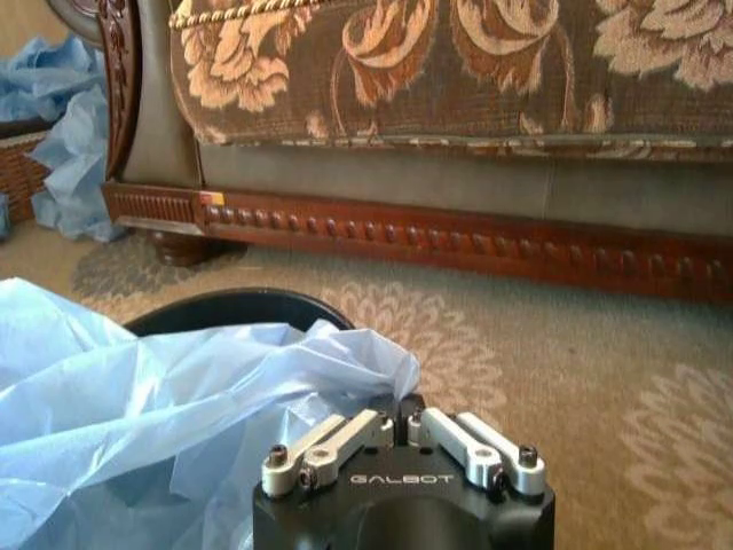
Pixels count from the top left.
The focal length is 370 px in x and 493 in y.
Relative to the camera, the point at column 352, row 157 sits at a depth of 67.6 centimeters.
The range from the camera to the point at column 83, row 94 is 101.4 centimeters.
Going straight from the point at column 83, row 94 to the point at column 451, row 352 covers 110.1 centimeters.
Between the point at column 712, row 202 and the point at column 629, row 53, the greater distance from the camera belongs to the point at column 712, row 202.
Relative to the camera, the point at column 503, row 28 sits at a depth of 47.9 centimeters.
